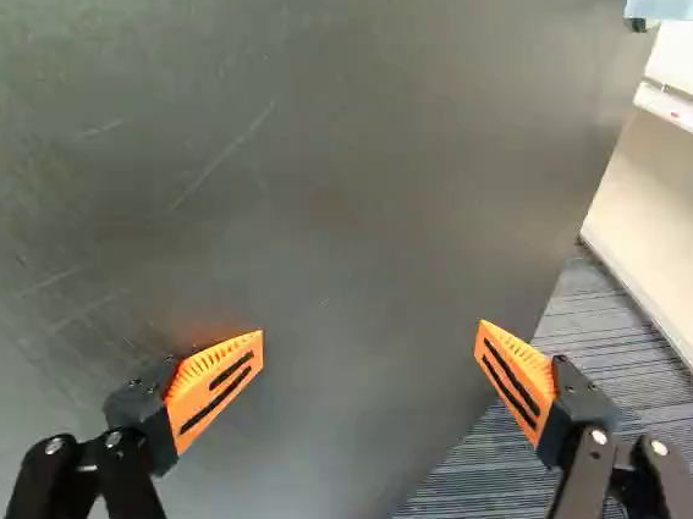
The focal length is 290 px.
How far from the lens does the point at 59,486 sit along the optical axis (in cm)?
8.5

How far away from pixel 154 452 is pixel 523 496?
1.018 m

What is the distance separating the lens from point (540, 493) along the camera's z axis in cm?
73.8

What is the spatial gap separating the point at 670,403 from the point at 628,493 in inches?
46.36

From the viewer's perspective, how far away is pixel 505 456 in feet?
2.663

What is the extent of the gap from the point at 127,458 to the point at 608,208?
1.600 meters

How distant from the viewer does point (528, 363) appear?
13.0 cm

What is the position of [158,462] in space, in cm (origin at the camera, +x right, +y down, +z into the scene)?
(-6.1, 6.6, 9.5)

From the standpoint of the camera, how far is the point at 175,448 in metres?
0.114

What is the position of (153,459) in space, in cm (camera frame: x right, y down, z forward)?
(-6.3, 6.6, 9.6)

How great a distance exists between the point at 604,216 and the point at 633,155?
0.825 ft

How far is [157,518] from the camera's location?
78 millimetres

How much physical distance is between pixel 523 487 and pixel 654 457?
952 mm

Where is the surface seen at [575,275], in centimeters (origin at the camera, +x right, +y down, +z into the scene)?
(96.5, 6.6, 117.8)

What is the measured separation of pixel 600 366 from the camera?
916 mm

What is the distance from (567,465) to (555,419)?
0.064ft

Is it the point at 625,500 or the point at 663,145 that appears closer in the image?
the point at 625,500

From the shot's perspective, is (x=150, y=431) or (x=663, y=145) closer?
(x=150, y=431)

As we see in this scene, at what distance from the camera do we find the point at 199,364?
136mm

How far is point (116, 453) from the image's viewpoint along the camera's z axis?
0.098m

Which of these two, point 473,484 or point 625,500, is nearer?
point 625,500
